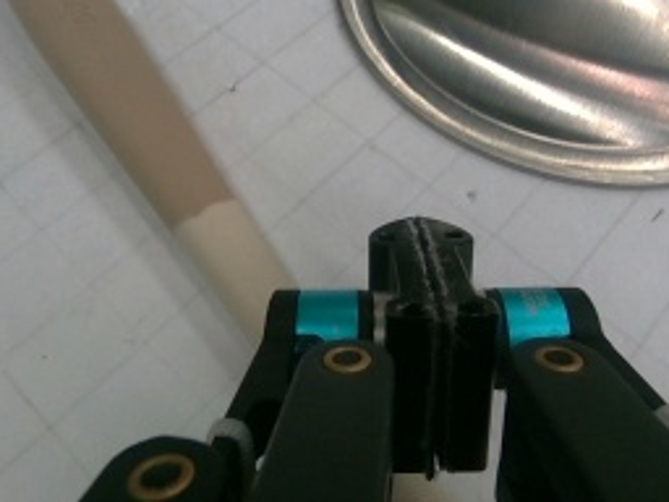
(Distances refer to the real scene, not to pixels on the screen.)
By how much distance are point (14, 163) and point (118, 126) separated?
0.094 feet

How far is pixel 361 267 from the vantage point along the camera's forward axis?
0.129 meters

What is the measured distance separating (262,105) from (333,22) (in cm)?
3.6

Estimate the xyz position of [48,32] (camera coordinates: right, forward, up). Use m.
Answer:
(-0.076, 0.154, 0.058)

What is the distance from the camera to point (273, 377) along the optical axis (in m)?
0.070

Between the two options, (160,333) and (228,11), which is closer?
(160,333)

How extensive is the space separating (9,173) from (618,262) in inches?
5.83

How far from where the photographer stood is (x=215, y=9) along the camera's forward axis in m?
0.166

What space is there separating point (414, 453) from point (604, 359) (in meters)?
0.027

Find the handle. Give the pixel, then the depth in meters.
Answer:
(111, 92), 0.144 meters

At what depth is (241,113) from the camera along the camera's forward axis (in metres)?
0.149

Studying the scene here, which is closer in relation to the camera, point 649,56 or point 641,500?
point 641,500

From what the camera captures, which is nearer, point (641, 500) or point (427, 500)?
point (641, 500)

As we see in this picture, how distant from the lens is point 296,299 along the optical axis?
0.076 metres

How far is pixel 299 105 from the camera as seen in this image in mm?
150

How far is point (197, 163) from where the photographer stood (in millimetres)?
138

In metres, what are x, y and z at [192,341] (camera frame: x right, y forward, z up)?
(-0.030, 0.123, -0.019)

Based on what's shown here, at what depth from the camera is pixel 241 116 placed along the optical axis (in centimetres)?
14.9
